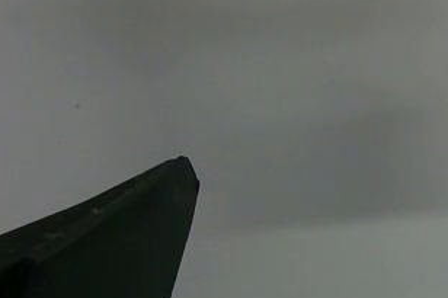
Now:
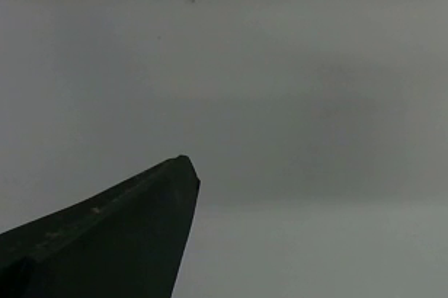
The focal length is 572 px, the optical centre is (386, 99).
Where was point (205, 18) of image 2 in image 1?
[92, 118]
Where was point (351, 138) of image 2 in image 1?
[246, 205]
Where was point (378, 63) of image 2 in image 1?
[251, 133]
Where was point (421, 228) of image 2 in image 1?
[332, 278]
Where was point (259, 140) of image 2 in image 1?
hidden
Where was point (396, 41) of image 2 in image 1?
[261, 111]
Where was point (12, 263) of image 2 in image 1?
on the gripper
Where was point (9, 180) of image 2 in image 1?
out of view
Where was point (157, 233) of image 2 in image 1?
on the gripper
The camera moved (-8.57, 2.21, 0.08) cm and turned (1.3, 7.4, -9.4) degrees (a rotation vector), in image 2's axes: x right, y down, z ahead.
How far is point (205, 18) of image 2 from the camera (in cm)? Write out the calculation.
Same point in image 1: (92, 118)
Lens distortion: small
With the camera's turn undone = (92, 118) rotated by (-1.3, -7.4, 9.4) degrees = (-9, 74)
Parallax in x = -9 - 205 = -214 px
Pixels from centre = -9 - 386 = -395 px
Depth = (focal length * move right - pixels from centre * move ahead) / parallax = (572 * (-8.57) - (-395) * 0.08) / (-214) = (-4902.04 - (-31.6)) / (-214) = -4870.44 / (-214) = 22.8 cm
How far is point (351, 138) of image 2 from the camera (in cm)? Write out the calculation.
Same point in image 1: (246, 205)
Lens distortion: small
With the camera's turn undone = (246, 205) rotated by (-1.3, -7.4, 9.4) degrees = (147, 192)
Parallax in x = 147 - 351 = -204 px
Pixels from centre = 147 - 386 = -239 px
Depth = (focal length * move right - pixels from centre * move ahead) / parallax = (572 * (-8.57) - (-239) * 0.08) / (-204) = (-4902.04 - (-19.12)) / (-204) = -4882.92 / (-204) = 23.9 cm
